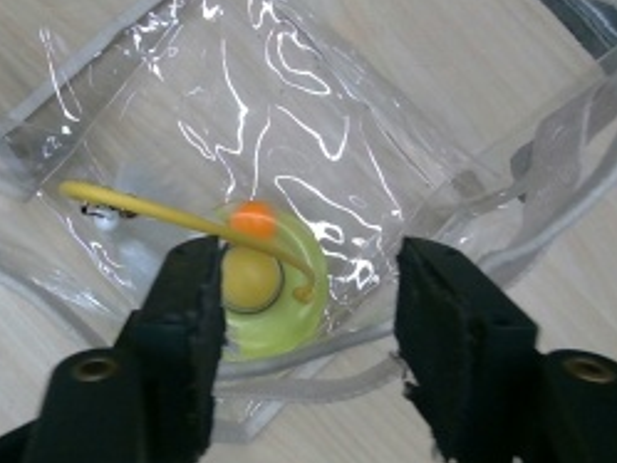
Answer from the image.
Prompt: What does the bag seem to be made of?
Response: It seems to be made of clear, flexible plastic.

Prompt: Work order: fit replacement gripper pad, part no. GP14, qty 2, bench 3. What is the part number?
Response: GP14

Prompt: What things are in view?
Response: A clear bag holding a yellow-green round object, a curved yellow rod and a small orange item, with black gripper fingers in front.

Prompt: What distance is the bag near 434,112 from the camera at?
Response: 365 millimetres

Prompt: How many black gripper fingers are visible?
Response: Two fingers

